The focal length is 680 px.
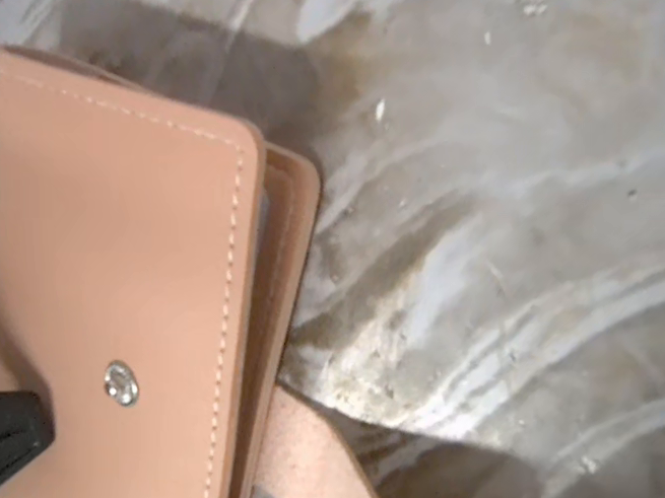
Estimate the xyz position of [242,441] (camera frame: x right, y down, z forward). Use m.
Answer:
(-0.017, 0.035, 0.131)

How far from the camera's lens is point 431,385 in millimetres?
114

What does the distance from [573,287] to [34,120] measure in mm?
105

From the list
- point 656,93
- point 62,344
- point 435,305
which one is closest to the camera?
point 656,93

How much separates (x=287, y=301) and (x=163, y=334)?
0.078ft

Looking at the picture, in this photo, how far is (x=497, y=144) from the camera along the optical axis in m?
0.10

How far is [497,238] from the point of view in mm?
106

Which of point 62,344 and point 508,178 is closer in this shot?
point 508,178

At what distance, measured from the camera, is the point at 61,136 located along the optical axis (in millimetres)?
136

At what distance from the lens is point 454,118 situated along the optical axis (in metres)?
0.11

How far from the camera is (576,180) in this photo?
9.8cm

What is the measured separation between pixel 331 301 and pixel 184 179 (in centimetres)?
3.2

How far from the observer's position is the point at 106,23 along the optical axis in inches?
5.94

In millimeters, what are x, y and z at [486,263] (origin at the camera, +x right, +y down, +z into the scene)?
(25, 2, 107)

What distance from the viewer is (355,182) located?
0.12 meters

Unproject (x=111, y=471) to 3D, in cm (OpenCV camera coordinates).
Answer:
(-4.6, 4.4, 14.3)

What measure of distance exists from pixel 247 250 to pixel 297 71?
32 mm

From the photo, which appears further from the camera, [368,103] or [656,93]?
[368,103]

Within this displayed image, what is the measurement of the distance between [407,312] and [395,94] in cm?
3.3

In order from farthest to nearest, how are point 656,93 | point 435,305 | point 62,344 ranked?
1. point 62,344
2. point 435,305
3. point 656,93

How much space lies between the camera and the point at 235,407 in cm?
12.2

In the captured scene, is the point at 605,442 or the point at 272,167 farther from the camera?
the point at 272,167

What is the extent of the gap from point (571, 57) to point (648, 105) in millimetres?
13
